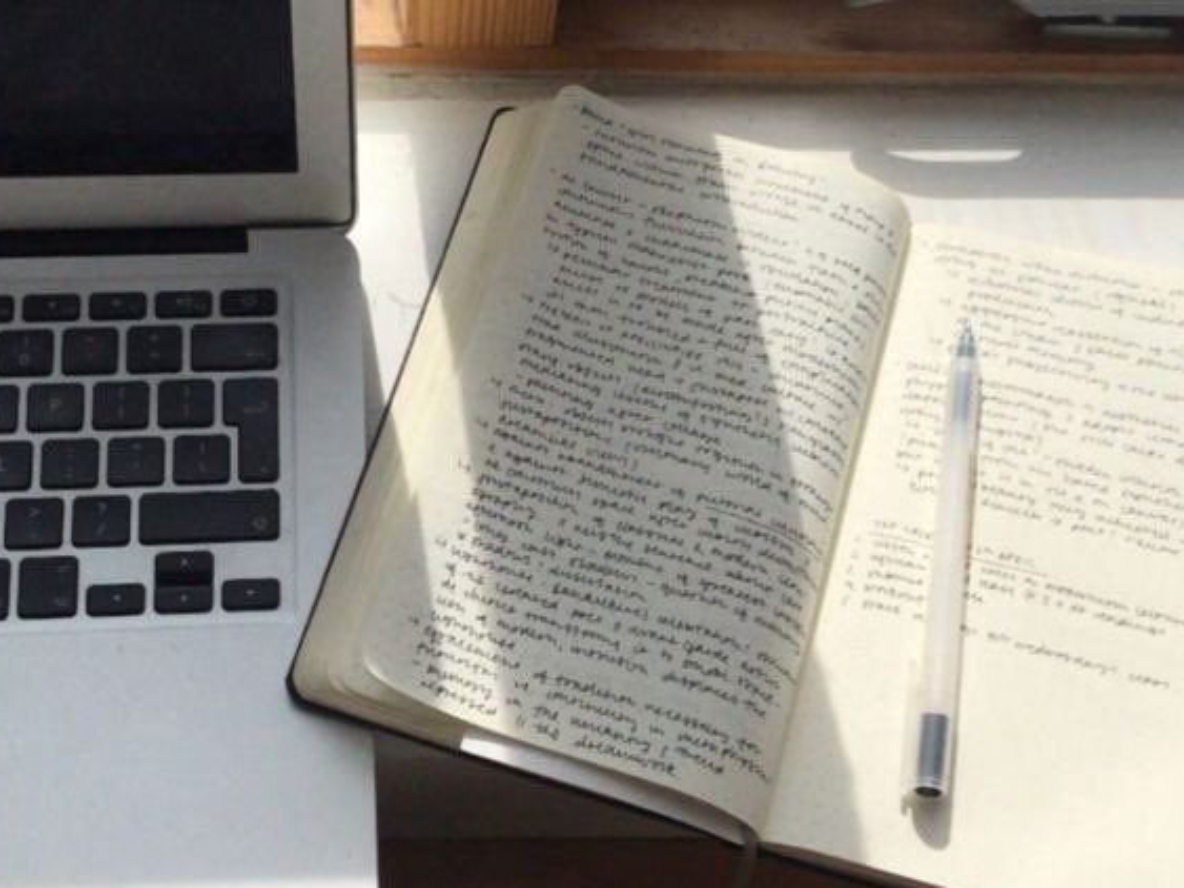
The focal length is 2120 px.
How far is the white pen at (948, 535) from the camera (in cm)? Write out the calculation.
Edge pixels: (972, 329), (927, 808)
True size parallel to the image plane ~ 14.6 cm
Apparent size = sqrt((972 - 927)**2 + (808 - 329)**2) = 481 px
Distance = focal length * true size / apparent size = 2120 * 14.6 / 481 = 64.3 cm
